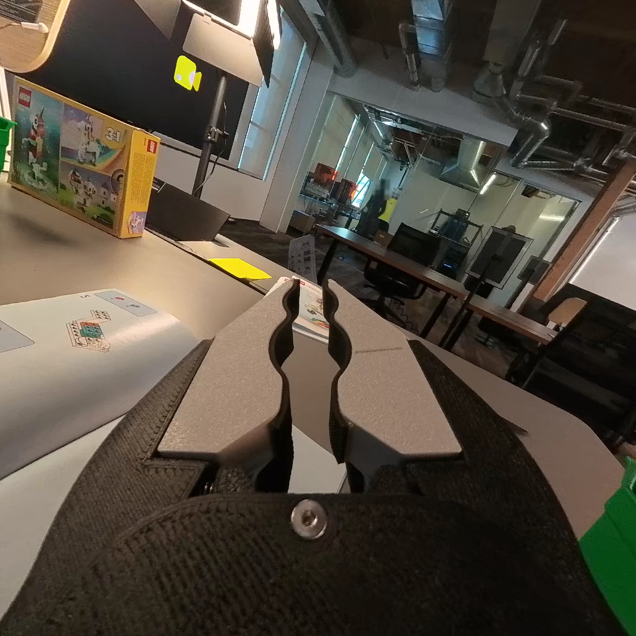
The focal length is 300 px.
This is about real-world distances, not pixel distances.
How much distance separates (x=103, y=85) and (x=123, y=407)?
186.0cm

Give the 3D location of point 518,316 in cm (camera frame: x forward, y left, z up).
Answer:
(233.6, -151.7, 2.0)

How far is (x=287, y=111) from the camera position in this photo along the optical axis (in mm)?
4740

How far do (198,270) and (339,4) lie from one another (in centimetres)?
514.5

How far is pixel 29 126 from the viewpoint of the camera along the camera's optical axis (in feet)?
1.27

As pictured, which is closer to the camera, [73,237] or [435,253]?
[73,237]

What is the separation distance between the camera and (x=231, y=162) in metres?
4.23

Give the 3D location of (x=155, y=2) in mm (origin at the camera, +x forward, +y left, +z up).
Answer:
(505, 284, 551)

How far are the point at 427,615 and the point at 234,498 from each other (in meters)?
0.03

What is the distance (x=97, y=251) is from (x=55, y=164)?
16.6cm

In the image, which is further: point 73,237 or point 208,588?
point 73,237

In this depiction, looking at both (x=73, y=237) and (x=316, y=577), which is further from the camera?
(x=73, y=237)

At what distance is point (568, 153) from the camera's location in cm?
412.4

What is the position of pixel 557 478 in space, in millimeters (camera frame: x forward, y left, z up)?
(304, -232, -155)

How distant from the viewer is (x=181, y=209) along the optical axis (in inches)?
22.93

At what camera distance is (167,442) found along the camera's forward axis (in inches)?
2.61

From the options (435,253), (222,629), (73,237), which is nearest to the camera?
(222,629)

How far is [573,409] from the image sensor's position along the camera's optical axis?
1638 millimetres

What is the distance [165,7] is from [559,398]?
2167mm

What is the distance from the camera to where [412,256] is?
3.08 metres

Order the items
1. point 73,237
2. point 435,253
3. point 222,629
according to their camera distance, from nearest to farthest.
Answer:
point 222,629 < point 73,237 < point 435,253

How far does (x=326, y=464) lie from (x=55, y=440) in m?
0.15

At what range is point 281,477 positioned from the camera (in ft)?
0.59
